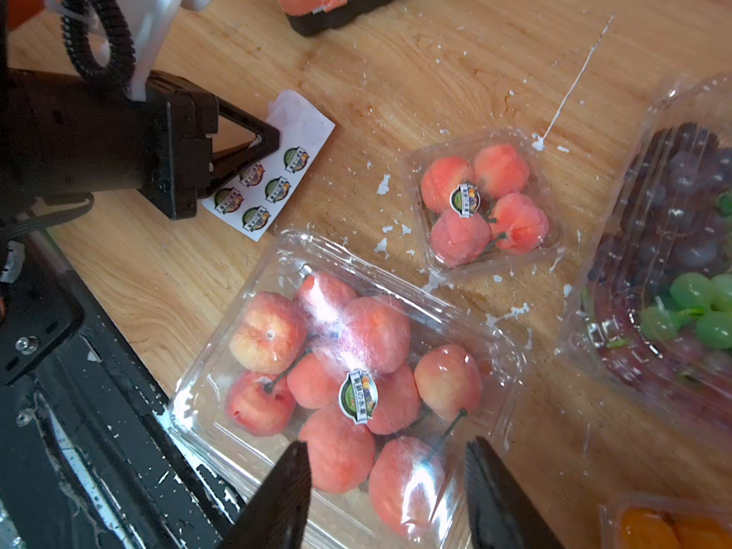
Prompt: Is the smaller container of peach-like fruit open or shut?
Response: It appears to be shut.

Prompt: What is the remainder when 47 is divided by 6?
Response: The remainder when 47 is divided by 6 is 5.

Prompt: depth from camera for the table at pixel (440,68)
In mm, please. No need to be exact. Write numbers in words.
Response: three hundred thirty-three millimetres

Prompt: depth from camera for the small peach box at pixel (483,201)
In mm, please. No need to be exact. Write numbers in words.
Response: two hundred forty-three millimetres

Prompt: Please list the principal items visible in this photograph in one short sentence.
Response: The photograph shows two clear boxes of peach-like fruit, a container of grapes, a container of orange items, a sheet of stickers and black robotic grippers on or around a wooden table.

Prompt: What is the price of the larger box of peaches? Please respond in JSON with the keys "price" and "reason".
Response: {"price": null, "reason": "The price cannot be determined from the photo."}

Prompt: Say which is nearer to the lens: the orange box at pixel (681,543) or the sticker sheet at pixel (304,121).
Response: the orange box

